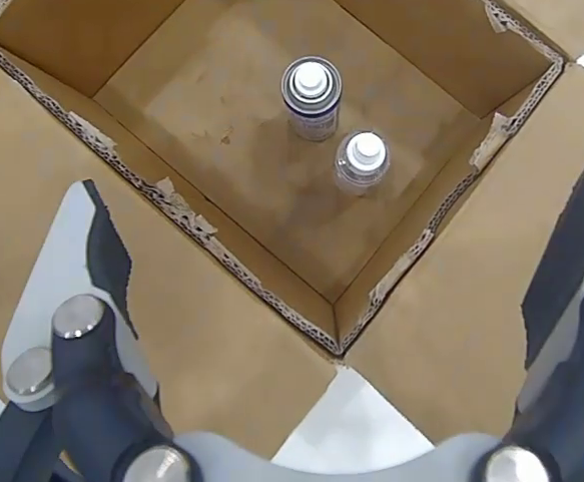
The white cap seen at (363,159) is less than 10 cm from camera, true? Yes or no?

No.

Is the point at (139,197) more in the foreground than the point at (213,121)? Yes or no?

Yes.

Camera-to-point at (158,59) range, in cm? A rough figure will do. Use a full sentence.

The point at (158,59) appears at a camera distance of 44 cm.

Can you see whether the point at (356,402) or the point at (233,425) is farther from the camera? Use a full sentence.

Between the point at (233,425) and the point at (356,402), the one that lies farther from the camera is the point at (356,402).

The point at (274,27) is how far from the camera, in cm? A rough figure will do. Use a full sentence.

Seen from the camera, the point at (274,27) lies at a depth of 44 cm.

